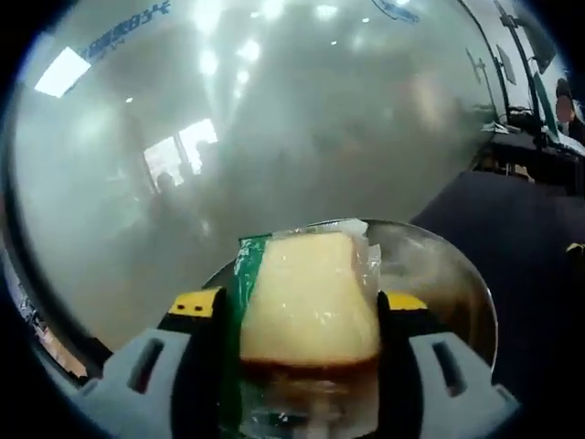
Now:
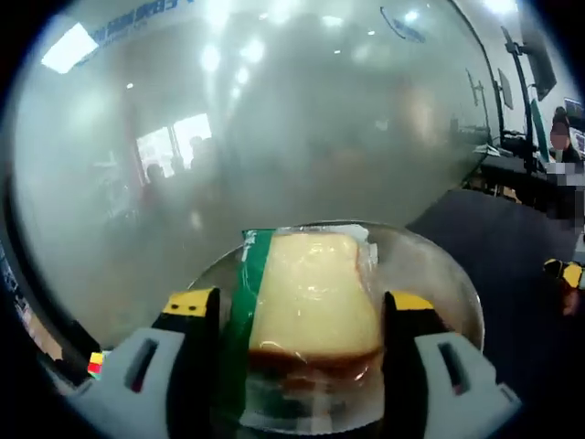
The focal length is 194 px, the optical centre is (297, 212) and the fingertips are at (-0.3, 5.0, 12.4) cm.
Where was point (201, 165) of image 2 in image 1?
[209, 170]
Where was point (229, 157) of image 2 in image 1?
[236, 160]
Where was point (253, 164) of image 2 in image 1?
[260, 164]
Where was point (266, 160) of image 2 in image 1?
[273, 160]
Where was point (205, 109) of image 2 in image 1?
[207, 114]
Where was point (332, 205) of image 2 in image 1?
[343, 200]
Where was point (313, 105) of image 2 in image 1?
[313, 100]
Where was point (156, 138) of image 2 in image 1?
[163, 148]
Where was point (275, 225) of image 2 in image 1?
[278, 228]
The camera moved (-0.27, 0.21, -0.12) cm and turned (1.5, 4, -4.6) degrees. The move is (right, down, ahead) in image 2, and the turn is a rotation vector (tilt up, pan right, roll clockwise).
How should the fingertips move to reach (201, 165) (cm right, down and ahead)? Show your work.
In image 1: (209, 170)
Lens distortion: too large to triangulate
Estimated depth ≈ 20.8 cm
Right of the camera ≈ -11.6 cm
Down from the camera ≈ -5.5 cm
Offset = (right, down, depth) - fingertips = (-11.6, -5.5, 20.8) - (-0.3, 5.0, 12.4) = (-11.3, -10.5, 8.4) cm
Would the fingertips close on that exact spot? no
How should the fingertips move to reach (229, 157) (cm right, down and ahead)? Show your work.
In image 1: (236, 160)
Lens distortion: small
With the camera's turn undone = (236, 160) rotated by (-1.5, -4, 4.6) degrees = (226, 159)
Parallax in x = 226 - 229 = -3 px, too small to triangulate
Estimated depth ≈ 22.1 cm
Right of the camera ≈ -8.3 cm
Down from the camera ≈ -6.7 cm
Offset = (right, down, depth) - fingertips = (-8.3, -6.7, 22.1) - (-0.3, 5.0, 12.4) = (-8.0, -11.7, 9.7) cm
Would the fingertips close on that exact spot? no
